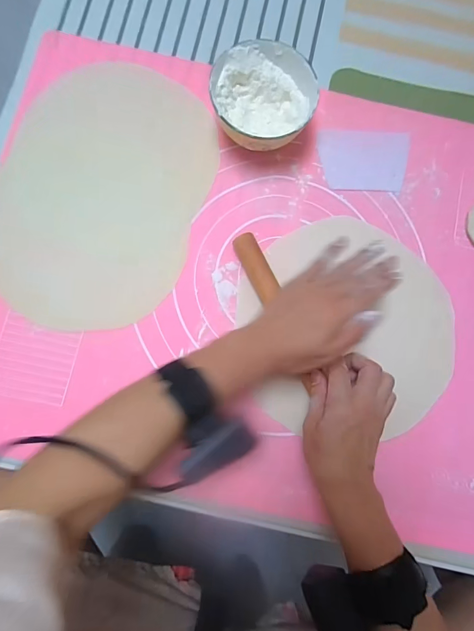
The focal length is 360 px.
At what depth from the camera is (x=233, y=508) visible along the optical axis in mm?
388

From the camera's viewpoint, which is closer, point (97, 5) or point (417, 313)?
point (417, 313)

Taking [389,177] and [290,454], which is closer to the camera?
[290,454]

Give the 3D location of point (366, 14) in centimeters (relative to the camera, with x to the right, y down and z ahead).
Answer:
(17.7, -41.2, 48.8)

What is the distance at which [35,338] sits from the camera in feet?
1.308

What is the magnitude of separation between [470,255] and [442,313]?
83 millimetres

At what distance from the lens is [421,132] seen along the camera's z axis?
450mm

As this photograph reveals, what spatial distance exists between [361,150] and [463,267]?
18.9 cm

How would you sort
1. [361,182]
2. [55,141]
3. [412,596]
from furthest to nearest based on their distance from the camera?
[361,182] → [55,141] → [412,596]

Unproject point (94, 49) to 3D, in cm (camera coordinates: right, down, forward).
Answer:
(-18.0, -33.7, 45.1)

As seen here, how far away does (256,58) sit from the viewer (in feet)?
1.310

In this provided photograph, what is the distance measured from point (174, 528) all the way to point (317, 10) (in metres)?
0.982

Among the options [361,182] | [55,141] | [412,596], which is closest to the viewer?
[412,596]

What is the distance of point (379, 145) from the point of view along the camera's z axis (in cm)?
44.5

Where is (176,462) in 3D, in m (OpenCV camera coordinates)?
(-0.047, 0.115, 0.278)

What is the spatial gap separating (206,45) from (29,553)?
21.82 inches

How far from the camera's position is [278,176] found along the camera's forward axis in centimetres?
43.3

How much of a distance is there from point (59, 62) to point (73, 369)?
0.382m

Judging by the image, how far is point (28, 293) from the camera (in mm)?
396

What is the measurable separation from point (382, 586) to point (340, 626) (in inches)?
1.75

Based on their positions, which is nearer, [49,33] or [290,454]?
[290,454]

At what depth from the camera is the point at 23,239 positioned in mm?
386

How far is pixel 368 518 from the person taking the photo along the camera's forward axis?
0.299 meters
